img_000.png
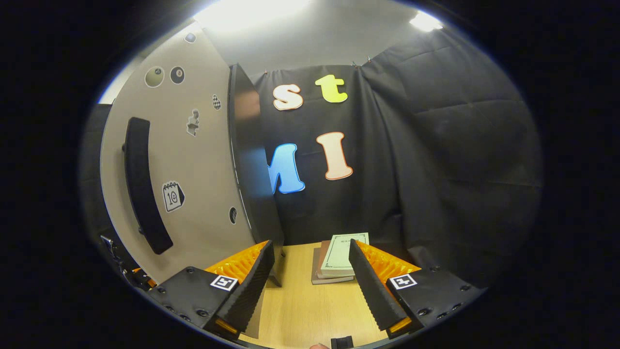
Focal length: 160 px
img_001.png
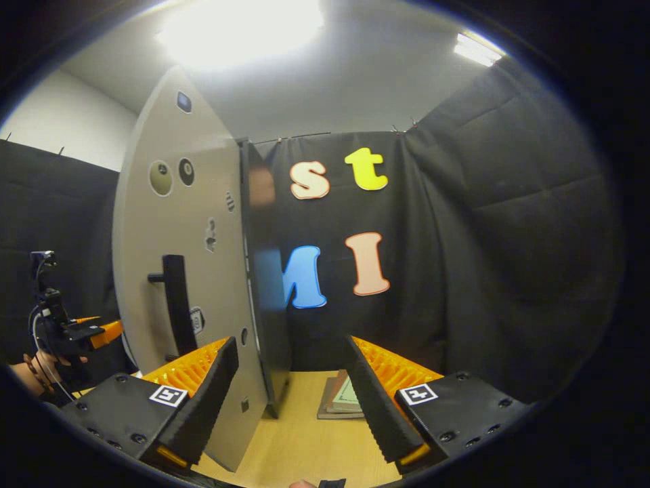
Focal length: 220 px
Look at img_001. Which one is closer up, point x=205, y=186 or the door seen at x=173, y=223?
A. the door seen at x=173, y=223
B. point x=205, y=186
A. the door seen at x=173, y=223
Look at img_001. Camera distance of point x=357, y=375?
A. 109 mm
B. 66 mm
A. 109 mm
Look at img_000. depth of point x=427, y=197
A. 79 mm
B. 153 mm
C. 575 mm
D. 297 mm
C. 575 mm
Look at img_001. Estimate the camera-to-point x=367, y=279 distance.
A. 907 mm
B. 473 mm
A. 907 mm
